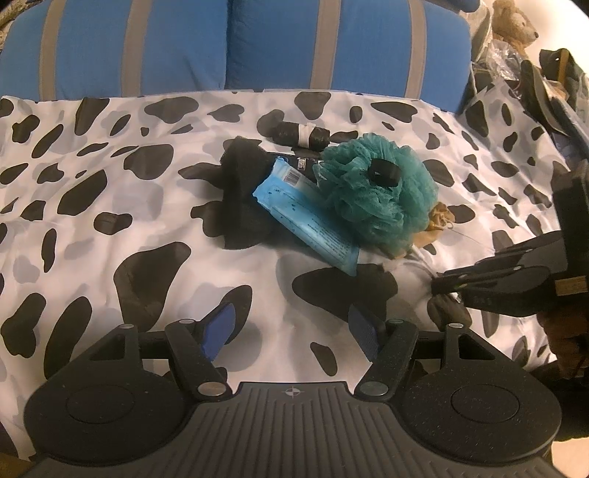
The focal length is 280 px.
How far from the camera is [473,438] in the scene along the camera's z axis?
0.124 feet

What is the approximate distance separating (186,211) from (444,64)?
64.8 cm

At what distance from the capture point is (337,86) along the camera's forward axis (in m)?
0.498

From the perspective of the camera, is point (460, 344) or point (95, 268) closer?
point (460, 344)

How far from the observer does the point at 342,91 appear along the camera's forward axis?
19.83 inches

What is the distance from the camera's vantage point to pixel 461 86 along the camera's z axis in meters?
0.508

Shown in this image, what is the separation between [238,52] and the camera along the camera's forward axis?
44.1 centimetres

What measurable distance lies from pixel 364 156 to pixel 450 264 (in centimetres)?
16.9

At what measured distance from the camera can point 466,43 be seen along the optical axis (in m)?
0.445

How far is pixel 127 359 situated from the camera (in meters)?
0.067

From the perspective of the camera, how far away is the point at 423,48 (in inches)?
17.63

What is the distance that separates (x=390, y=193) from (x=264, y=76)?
40.7 cm

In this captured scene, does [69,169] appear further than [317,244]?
Yes

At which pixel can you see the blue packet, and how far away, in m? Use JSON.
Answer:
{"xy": [306, 213], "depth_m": 0.260}

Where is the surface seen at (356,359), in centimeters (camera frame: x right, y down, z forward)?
(5.4, 9.7, 21.3)

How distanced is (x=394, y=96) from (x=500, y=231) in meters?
0.377

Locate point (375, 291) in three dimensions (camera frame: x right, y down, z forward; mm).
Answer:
(81, 45, 257)

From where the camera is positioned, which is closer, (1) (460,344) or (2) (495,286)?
(1) (460,344)
